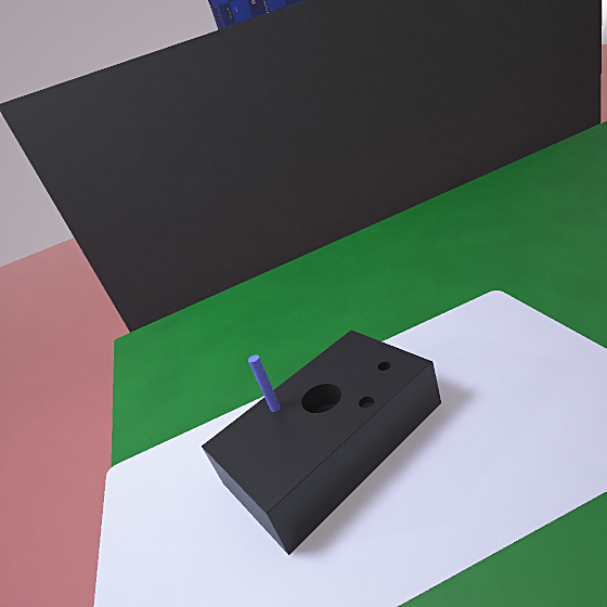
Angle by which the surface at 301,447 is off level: 0 deg
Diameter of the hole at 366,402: 1 cm
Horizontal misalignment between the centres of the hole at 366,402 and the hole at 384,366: 4 cm
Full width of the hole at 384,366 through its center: 1 cm
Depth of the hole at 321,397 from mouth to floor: 2 cm
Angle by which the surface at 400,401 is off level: 90 deg
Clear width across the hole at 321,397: 3 cm
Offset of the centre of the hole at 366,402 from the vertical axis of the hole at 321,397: 3 cm
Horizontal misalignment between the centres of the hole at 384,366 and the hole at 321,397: 5 cm
